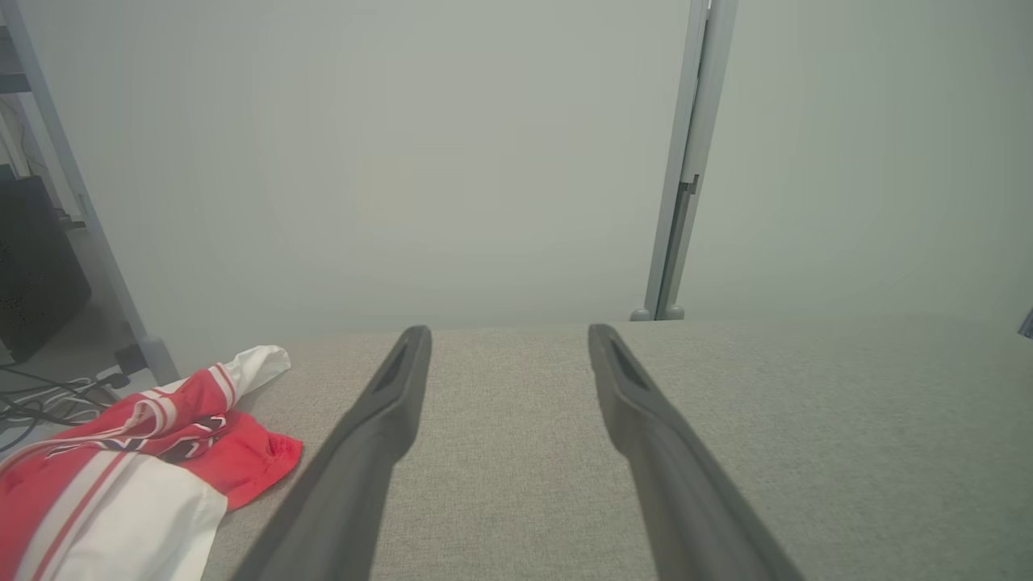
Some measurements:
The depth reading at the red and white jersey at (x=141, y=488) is 22.9 cm.
